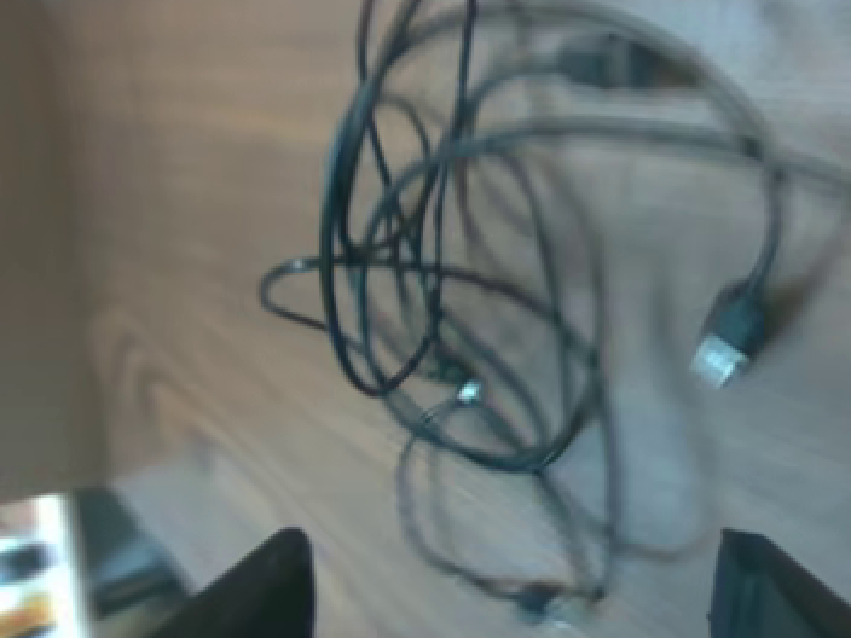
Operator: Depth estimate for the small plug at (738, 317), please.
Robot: 21.3 cm
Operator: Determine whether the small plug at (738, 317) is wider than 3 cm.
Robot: nope
